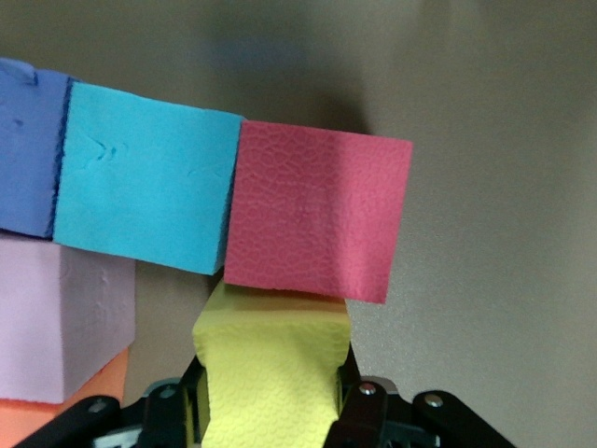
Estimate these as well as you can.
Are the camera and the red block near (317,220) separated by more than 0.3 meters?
no
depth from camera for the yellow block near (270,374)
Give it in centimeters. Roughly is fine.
about 13 centimeters
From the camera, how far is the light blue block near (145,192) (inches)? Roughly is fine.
about 5 inches
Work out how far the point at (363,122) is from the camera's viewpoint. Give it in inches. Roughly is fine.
about 7 inches
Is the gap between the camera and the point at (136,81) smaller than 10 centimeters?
no
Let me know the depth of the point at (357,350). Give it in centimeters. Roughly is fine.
about 20 centimeters
